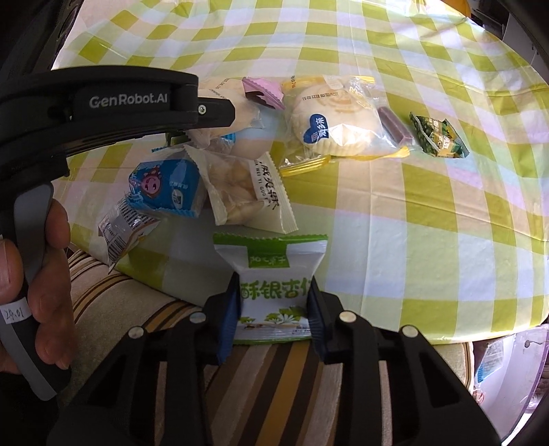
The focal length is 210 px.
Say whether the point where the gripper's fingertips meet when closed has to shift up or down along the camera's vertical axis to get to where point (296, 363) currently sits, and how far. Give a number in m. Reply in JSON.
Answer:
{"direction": "down", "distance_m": 0.041}

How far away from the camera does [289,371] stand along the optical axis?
0.314ft

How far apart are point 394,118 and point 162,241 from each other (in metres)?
0.232

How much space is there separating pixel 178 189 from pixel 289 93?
0.367 feet

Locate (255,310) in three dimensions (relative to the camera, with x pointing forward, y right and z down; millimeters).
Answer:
(102, -9, 44)

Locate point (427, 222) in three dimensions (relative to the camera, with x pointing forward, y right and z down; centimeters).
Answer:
(13.3, 11.9, -0.2)

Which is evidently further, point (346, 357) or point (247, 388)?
point (247, 388)

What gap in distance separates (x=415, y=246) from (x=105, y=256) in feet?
0.868

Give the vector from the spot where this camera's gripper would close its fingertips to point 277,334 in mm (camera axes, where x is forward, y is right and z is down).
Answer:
(-18, 1, 26)

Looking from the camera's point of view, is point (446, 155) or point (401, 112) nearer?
point (446, 155)

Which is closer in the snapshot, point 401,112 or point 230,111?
point 230,111

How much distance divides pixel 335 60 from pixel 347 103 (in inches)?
6.82

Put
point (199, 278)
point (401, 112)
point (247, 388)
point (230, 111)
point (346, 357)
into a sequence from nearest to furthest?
point (346, 357)
point (247, 388)
point (230, 111)
point (199, 278)
point (401, 112)

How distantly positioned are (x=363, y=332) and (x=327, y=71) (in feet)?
0.895

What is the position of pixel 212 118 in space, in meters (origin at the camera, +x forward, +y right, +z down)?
(0.104, -0.034, -0.060)

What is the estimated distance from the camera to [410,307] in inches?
4.53

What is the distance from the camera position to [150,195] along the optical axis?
119mm

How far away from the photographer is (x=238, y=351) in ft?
0.342

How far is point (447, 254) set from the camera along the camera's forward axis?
0.401 ft

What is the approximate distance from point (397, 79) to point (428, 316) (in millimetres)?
284

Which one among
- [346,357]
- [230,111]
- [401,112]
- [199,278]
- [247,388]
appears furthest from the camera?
[401,112]

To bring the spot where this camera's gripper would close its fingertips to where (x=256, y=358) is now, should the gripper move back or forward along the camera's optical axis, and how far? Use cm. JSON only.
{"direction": "back", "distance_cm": 2.8}

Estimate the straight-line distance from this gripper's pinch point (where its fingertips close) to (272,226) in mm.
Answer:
37

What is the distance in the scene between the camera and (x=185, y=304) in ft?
0.441

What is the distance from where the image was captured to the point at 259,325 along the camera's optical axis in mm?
108

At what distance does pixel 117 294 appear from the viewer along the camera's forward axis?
122 millimetres

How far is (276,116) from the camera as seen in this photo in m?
0.181
